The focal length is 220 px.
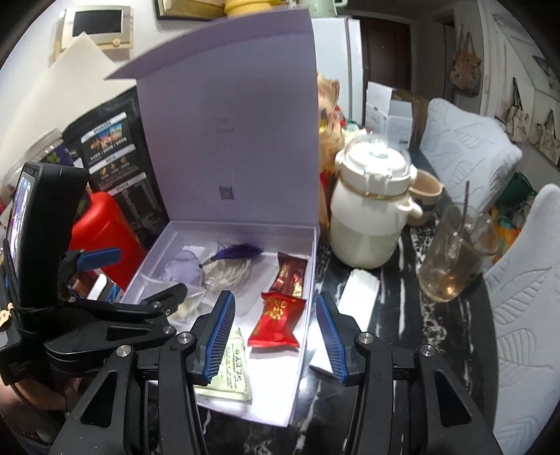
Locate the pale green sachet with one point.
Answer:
[234, 367]

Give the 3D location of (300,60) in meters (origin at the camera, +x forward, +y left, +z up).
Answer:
(0.147, -0.023, 0.164)

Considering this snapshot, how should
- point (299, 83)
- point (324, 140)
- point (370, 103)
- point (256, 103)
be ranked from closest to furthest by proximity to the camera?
point (299, 83), point (256, 103), point (324, 140), point (370, 103)

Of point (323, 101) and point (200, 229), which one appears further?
point (200, 229)

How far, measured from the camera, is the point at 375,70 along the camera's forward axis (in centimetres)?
230.6

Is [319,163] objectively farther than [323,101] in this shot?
Yes

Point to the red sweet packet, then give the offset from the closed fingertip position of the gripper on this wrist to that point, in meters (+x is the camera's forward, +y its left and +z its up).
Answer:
(278,320), offset (0.078, -0.001, -0.046)

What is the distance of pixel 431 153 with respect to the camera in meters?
0.500

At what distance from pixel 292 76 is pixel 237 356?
11.28 inches

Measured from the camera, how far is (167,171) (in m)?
0.253

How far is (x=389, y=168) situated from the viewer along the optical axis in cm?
17.7

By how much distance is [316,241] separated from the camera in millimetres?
245

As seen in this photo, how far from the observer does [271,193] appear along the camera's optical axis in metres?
0.244

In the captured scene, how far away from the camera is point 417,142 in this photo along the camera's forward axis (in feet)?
1.895

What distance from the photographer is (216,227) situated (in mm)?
293

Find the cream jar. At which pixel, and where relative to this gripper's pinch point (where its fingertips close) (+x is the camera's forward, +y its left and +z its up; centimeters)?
(370,213), offset (7.5, -9.6, 6.2)

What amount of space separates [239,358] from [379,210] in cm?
21.1

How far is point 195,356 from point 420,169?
0.624m

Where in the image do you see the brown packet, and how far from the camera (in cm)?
(288,275), 27.0 cm

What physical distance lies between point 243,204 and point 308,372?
0.682 ft

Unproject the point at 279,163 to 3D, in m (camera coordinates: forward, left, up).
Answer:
(0.220, -0.004, 0.080)

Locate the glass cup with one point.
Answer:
(455, 255)
